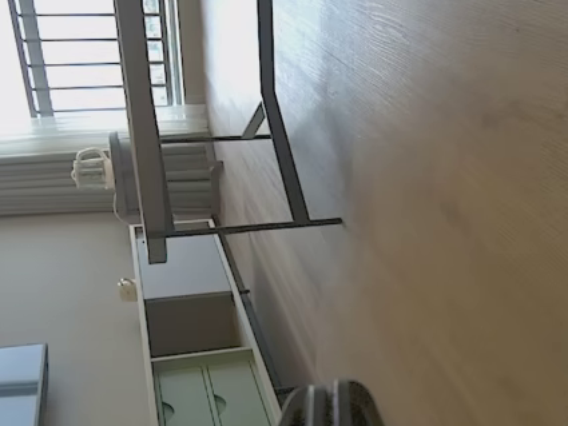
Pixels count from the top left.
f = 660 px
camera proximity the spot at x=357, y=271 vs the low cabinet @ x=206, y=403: The spot at x=357, y=271
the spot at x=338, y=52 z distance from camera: 159 centimeters
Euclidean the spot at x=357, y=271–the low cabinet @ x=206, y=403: 61 centimeters
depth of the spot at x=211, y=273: 238 centimeters
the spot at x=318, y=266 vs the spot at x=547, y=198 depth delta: 105 centimeters
